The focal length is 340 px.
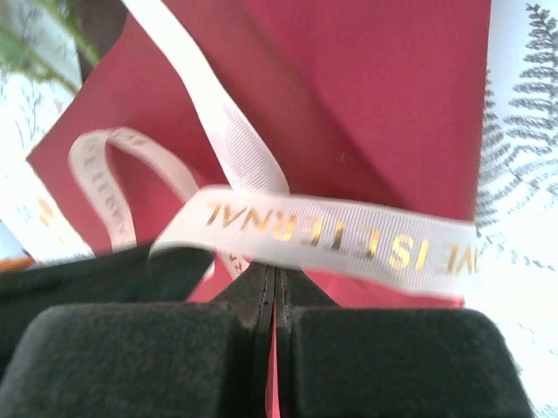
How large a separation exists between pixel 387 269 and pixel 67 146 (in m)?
0.210

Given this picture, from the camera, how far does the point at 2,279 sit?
120mm

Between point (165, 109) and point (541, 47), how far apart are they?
0.152 meters

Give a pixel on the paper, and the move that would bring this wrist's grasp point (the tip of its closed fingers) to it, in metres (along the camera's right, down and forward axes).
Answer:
[375, 87], offset (0.034, -0.060, -0.034)

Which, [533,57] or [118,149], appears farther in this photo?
[118,149]

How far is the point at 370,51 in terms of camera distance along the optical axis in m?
0.112

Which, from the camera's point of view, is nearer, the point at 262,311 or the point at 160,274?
the point at 262,311

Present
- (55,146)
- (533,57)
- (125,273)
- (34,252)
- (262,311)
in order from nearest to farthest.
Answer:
(262,311), (533,57), (125,273), (55,146), (34,252)

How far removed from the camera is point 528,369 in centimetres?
15.9

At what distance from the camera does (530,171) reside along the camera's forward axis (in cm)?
11.9

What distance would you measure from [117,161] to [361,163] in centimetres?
13.7

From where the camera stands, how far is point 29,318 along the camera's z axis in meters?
0.109

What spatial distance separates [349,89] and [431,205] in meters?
0.050

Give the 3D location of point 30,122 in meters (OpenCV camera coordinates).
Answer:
(-0.233, -0.080, 0.317)

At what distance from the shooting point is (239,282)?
0.322 ft

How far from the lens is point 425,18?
0.330 ft

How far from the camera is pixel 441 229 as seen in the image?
0.105 m

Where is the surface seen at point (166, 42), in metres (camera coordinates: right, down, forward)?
(-0.048, -0.069, 0.143)
